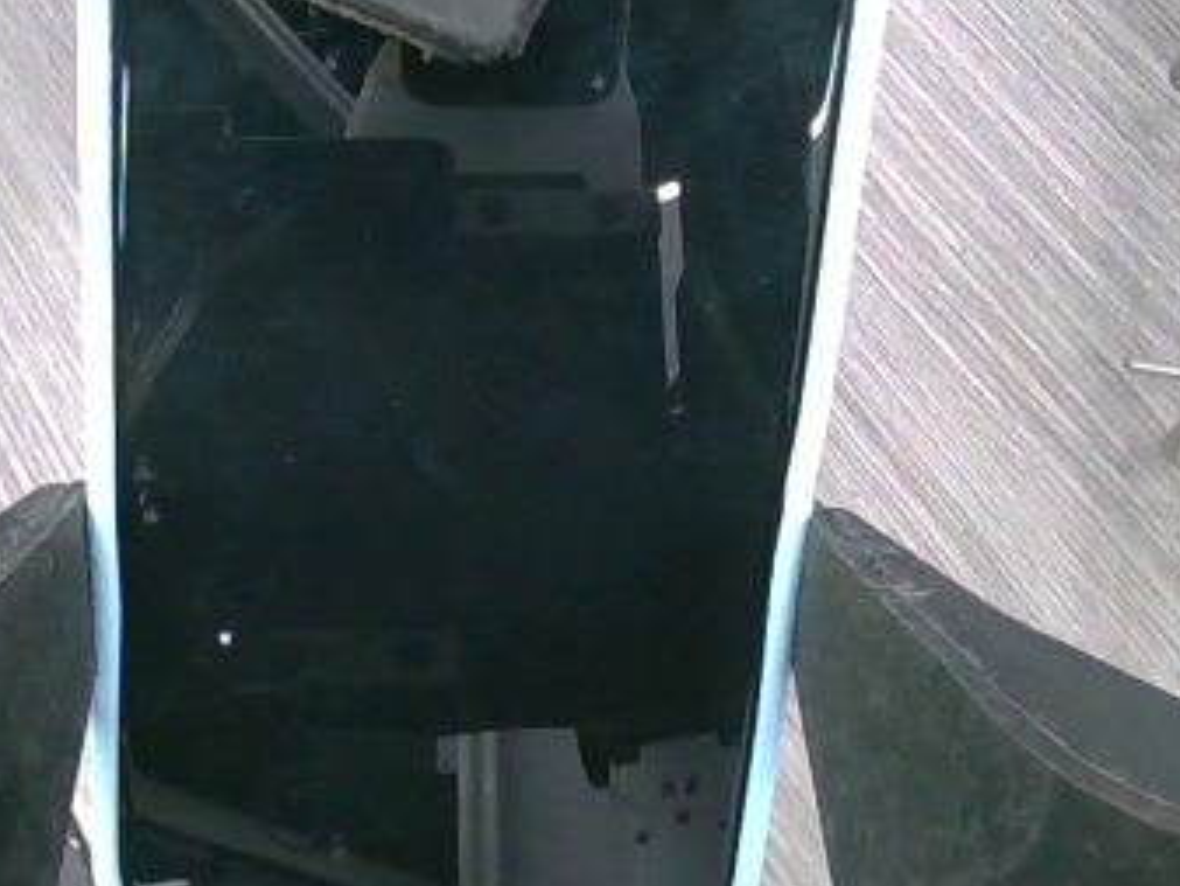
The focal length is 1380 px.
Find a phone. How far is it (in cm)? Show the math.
Position in the image: (460, 348)
Opposite edges: (85, 197), (841, 301)
Size in the image = sqrt((841 - 85)**2 + (301 - 197)**2) = 763 px
Actual size ~ 7.4 cm
Depth = focal length * actual size / size in the image = 1380 * 7.4 / 763 = 13.4 cm
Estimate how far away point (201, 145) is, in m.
0.129
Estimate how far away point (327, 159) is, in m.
0.130
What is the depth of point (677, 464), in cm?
13.8
